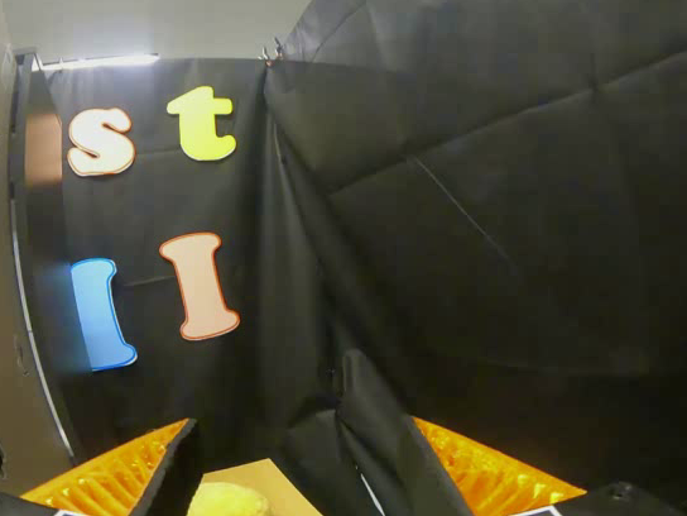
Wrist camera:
**Pixel (522, 268) and pixel (406, 24): which is further from the camera?
1. pixel (406, 24) 2. pixel (522, 268)**
1. pixel (406, 24)

**Kindly provide the distance between pixel (0, 248) and pixel (221, 498).
1. 54.6 centimeters 2. 27.2 centimeters**
1. 54.6 centimeters

**Please tell me the depth of pixel (366, 153) as seen from the camera.
1. 70.1 centimeters 2. 23.6 centimeters 3. 13.7 centimeters 4. 40.6 centimeters**
1. 70.1 centimeters

**how far between pixel (522, 268) and pixel (406, 24)
1. 199.0 centimeters 2. 43.8 centimeters 3. 93.3 centimeters 4. 424.4 centimeters**
2. 43.8 centimeters

**Pixel (94, 70) and pixel (0, 248): which of them is farther from the lens?
1. pixel (0, 248) 2. pixel (94, 70)**
2. pixel (94, 70)

**Can you tell if pixel (503, 202) is closer to the camera than pixel (221, 498)?
1. Yes 2. No**
1. Yes

